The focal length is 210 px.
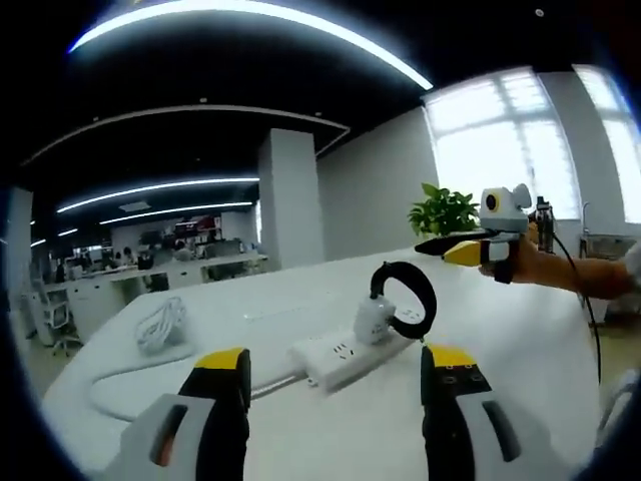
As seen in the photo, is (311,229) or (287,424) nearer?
(287,424)

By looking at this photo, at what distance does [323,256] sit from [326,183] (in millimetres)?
1647

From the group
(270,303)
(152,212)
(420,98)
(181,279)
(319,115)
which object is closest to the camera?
(270,303)

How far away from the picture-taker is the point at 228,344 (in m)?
0.30

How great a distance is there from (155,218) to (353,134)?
186.40 inches

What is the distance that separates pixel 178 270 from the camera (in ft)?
5.79

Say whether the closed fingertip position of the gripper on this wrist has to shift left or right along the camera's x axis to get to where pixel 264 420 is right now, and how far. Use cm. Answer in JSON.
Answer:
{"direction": "left", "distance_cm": 5.8}

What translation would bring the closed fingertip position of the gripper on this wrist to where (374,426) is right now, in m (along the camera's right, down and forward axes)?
(0.041, 0.099, 0.009)

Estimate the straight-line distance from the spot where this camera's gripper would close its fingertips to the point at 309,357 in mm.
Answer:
116

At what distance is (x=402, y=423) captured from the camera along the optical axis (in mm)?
130

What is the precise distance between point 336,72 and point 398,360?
2.66 metres

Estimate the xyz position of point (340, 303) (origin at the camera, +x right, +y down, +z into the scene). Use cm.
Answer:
(2.4, 12.2, 48.7)

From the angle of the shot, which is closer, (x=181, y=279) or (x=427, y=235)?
(x=427, y=235)

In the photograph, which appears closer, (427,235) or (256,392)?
(256,392)

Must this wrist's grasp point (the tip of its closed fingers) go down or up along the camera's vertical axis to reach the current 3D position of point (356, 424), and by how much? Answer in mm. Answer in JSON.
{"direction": "down", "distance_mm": 100}

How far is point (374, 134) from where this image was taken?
290.5cm

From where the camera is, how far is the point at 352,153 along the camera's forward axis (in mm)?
3360

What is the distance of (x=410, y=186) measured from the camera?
2567 millimetres

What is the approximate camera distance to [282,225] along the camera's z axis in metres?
2.81

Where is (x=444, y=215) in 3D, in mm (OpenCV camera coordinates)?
(511, -157, 841)

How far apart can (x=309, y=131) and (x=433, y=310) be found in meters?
3.55

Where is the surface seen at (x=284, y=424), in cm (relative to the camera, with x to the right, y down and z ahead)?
(-4.1, 15.7, 14.2)

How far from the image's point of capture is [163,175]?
3279mm

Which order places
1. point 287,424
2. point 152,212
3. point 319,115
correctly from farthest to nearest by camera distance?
point 152,212
point 319,115
point 287,424

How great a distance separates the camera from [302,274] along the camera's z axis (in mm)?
908

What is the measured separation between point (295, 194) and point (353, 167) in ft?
3.80

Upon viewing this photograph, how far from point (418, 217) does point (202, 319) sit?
3.345 ft
